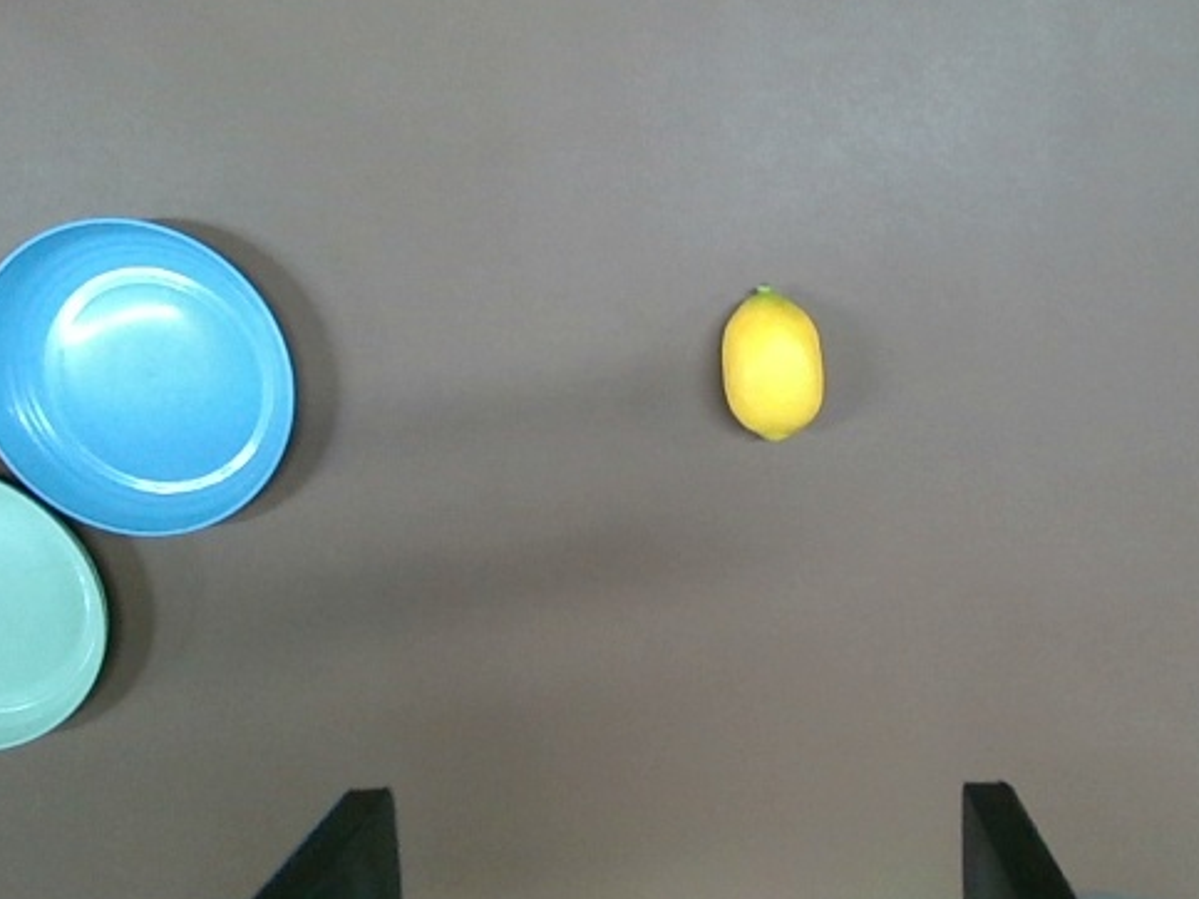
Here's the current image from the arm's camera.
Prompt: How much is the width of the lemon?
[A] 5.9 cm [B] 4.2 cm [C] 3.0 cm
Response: [A] 5.9 cm

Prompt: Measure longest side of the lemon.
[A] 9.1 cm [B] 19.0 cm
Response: [A] 9.1 cm

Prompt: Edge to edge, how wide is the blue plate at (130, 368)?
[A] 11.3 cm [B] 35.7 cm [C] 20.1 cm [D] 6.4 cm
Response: [C] 20.1 cm

